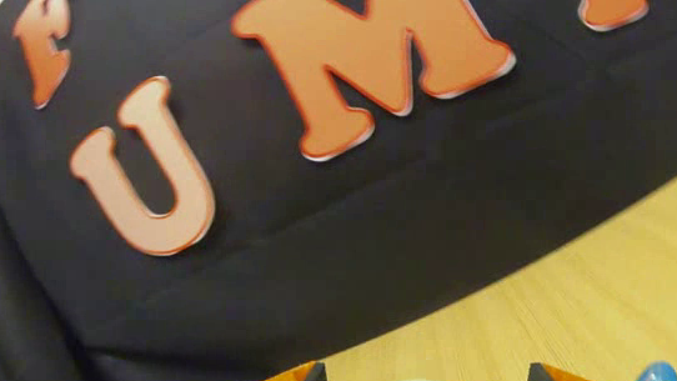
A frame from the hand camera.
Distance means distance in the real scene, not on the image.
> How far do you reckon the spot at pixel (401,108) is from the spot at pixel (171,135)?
16.1in
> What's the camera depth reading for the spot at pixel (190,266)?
29.0in
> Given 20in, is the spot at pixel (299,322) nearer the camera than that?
no
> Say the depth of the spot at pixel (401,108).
23.8in
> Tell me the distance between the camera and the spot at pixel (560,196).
24.1in
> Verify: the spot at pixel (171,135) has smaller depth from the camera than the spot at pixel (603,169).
no
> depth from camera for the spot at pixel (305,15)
23.3in
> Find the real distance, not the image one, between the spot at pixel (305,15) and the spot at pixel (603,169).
23.0in
